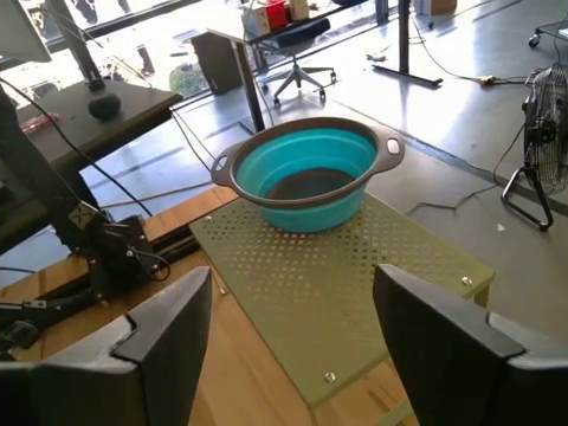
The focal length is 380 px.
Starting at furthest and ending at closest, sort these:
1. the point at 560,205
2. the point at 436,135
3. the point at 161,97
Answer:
the point at 436,135 > the point at 560,205 > the point at 161,97

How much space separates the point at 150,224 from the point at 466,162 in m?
1.96

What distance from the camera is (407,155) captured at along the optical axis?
2.41 meters

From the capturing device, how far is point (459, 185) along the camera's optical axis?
209.7 centimetres

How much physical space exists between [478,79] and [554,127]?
149.4 centimetres

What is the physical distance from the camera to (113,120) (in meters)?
0.99

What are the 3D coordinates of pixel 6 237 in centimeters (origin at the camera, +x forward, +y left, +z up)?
(82.1, 62.7, -5.5)

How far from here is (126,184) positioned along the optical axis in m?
2.78

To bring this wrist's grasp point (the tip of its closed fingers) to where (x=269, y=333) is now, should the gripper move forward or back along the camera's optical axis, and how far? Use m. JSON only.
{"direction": "forward", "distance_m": 0.283}

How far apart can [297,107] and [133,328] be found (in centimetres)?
334.1

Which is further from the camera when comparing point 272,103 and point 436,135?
point 272,103

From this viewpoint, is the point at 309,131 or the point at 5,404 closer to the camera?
the point at 5,404

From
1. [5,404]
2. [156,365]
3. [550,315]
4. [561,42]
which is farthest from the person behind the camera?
[561,42]

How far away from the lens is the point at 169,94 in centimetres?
105.0

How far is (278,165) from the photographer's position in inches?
22.57

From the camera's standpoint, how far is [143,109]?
1.00 m

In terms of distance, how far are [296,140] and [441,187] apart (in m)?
1.75

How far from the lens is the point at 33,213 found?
86.6cm

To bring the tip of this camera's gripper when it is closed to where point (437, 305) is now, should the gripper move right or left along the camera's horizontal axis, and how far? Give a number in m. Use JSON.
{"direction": "right", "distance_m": 0.027}

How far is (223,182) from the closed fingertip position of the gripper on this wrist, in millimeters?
384

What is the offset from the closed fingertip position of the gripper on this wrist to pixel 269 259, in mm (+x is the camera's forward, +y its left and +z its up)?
(362, 23, -39)

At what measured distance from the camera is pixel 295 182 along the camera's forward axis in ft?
1.86

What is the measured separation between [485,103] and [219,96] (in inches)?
90.78

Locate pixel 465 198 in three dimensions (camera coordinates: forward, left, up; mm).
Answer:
(2009, -930, 77)

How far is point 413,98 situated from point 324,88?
81.7 cm

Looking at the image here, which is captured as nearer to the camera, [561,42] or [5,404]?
[5,404]

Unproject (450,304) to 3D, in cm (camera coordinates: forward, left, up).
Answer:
(8.0, -3.4, -1.9)
